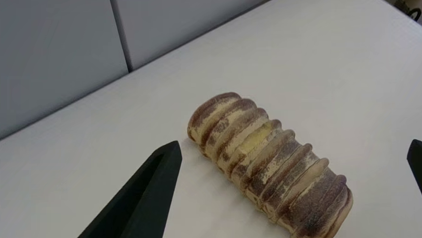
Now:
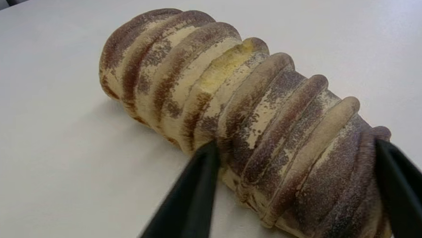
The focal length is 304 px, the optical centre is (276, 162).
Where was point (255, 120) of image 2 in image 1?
[267, 170]
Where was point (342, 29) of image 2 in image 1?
[334, 93]
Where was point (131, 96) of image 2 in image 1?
[204, 145]
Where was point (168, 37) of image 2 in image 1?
[227, 117]
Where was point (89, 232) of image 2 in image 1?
[179, 217]
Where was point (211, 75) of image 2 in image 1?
[247, 142]
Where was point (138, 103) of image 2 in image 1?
[207, 148]
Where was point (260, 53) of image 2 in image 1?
[276, 129]
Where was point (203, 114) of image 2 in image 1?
[239, 163]
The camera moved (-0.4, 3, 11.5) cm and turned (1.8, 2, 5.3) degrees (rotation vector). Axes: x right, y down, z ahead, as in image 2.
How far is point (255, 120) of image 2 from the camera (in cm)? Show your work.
In image 1: (267, 170)
Lens distortion: small
With the camera's turn undone = (267, 170) rotated by (-1.8, -2, -5.3) degrees = (258, 181)
Parallax in y = 181 - 120 = 61 px
Pixels from centre = 181 - 162 = 19 px
Depth = (focal length · move down - pixels from centre · move ahead) / parallax = (304 · 3 - 19 · 11.5) / 61 = (912 - 218.5) / 61 = 693.5 / 61 = 11.4 cm
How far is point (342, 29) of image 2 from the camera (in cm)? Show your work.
In image 1: (334, 93)
Lens distortion: small
With the camera's turn undone = (334, 93) rotated by (-1.8, -2, -5.3) degrees = (317, 99)
Parallax in y = 99 - 29 = 70 px
Pixels from centre = 99 - 162 = -63 px
Depth = (focal length · move down - pixels from centre · move ahead) / parallax = (304 · 3 - (-63) · 11.5) / 70 = (912 - (-724.5)) / 70 = 1636.5 / 70 = 23.4 cm
